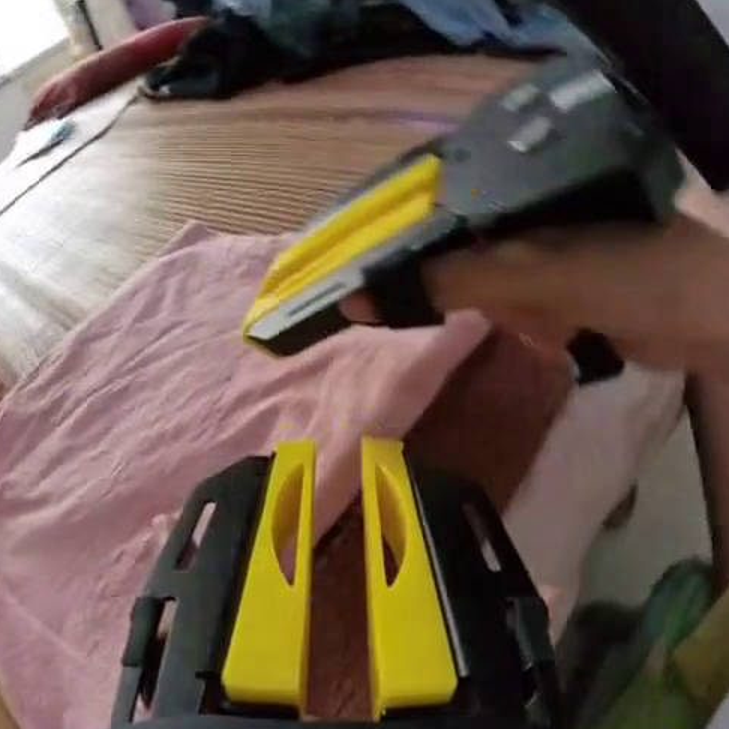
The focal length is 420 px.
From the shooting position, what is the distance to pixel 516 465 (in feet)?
0.92

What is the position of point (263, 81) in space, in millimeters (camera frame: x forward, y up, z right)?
(863, 659, -216)

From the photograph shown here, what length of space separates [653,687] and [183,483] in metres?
0.59

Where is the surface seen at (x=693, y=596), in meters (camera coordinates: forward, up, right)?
(0.423, -0.289, 0.465)

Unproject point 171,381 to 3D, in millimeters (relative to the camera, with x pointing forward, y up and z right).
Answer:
(350, -11, -168)

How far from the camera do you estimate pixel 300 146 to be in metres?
0.64

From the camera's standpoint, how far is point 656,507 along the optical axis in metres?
0.99

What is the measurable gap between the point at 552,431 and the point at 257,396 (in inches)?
8.91

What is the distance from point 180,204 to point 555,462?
24.48 inches

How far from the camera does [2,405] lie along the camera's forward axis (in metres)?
0.37

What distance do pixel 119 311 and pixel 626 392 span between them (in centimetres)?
50.7

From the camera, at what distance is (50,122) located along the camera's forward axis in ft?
4.57

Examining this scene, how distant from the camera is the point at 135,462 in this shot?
30.5 cm

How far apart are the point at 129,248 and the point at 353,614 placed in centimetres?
58.2

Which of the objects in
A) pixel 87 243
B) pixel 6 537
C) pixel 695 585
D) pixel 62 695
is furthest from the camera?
pixel 87 243

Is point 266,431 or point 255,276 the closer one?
point 266,431

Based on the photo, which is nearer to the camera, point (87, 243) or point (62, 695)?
point (62, 695)

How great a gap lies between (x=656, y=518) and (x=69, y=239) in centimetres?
152.2

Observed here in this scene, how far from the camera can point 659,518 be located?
97.0 cm

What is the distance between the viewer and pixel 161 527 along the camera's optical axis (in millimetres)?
268

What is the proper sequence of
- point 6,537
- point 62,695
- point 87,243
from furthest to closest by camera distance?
1. point 87,243
2. point 6,537
3. point 62,695

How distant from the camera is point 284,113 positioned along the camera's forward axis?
74.0cm

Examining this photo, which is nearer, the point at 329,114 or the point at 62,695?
the point at 62,695
